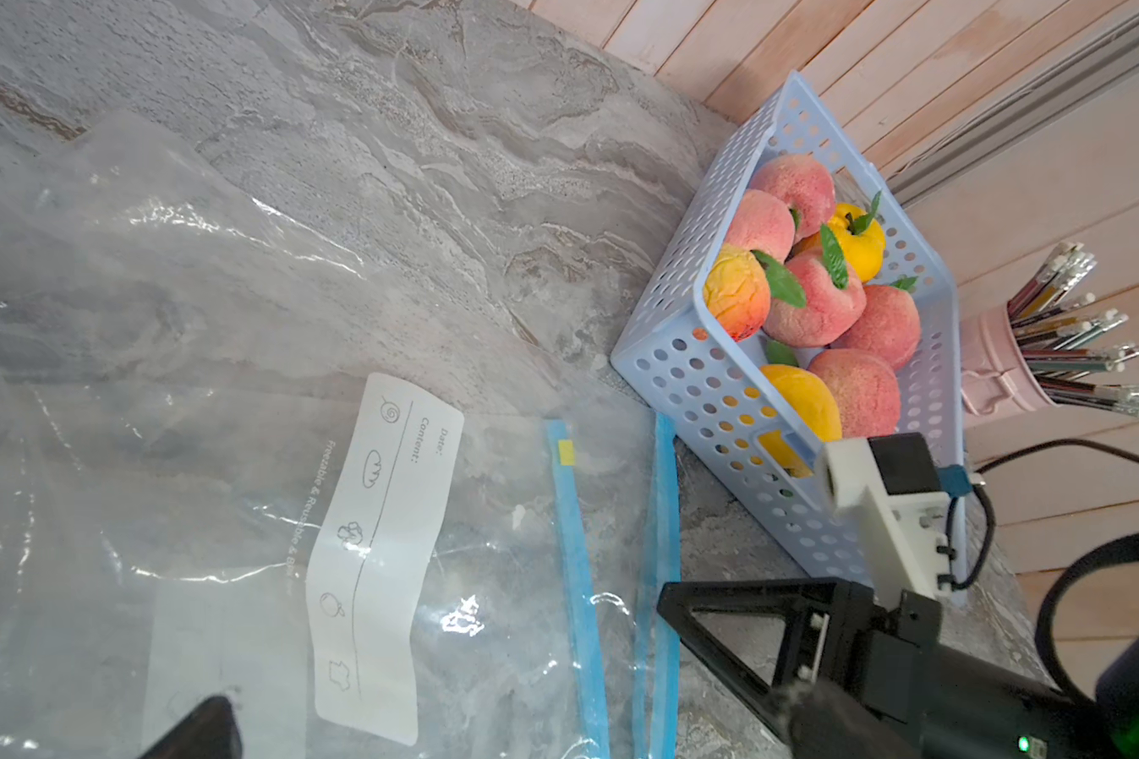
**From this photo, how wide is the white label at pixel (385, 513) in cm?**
4.9 cm

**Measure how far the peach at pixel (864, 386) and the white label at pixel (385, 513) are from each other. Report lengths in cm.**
34.7 cm

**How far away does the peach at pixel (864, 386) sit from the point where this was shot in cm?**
40.6 cm

